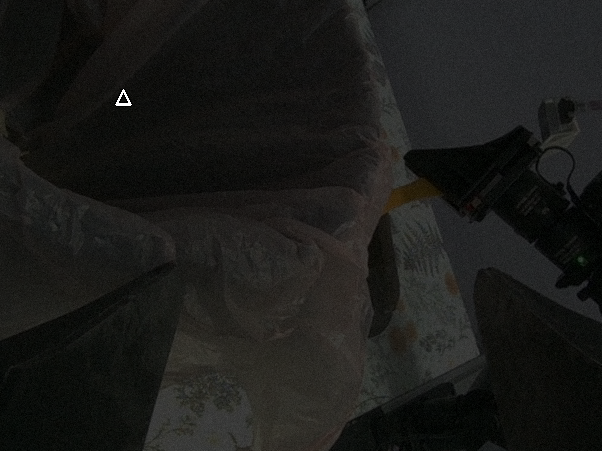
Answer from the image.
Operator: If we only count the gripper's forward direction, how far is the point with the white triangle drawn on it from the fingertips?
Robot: 181 mm
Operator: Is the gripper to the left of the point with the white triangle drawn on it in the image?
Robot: no
